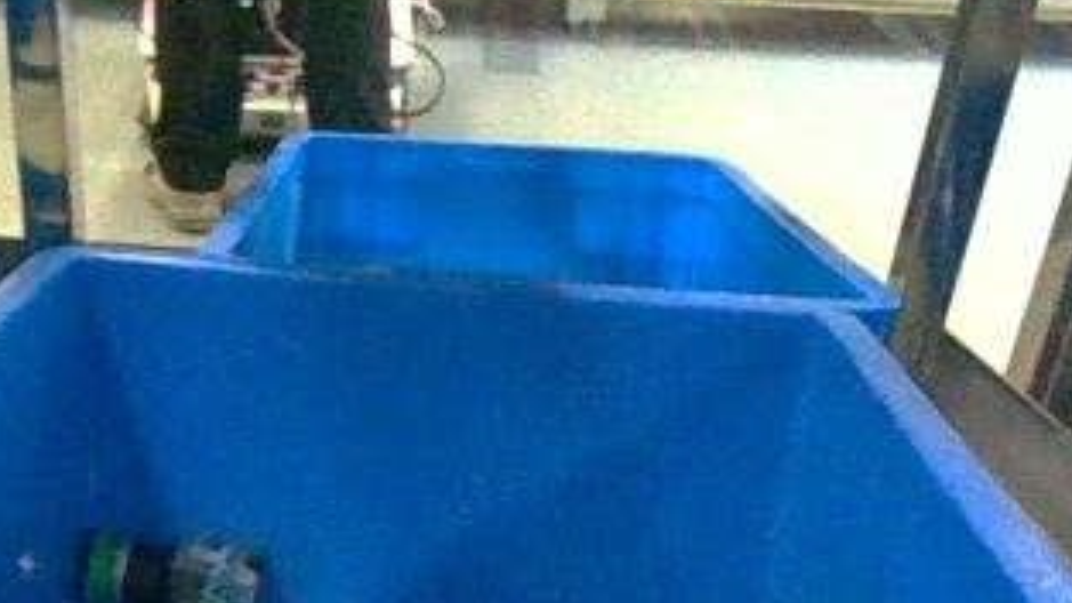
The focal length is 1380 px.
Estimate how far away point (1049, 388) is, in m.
1.009
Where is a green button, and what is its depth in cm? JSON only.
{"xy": [169, 587], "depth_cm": 62.5}
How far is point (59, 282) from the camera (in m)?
0.582
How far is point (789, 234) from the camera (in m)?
0.798
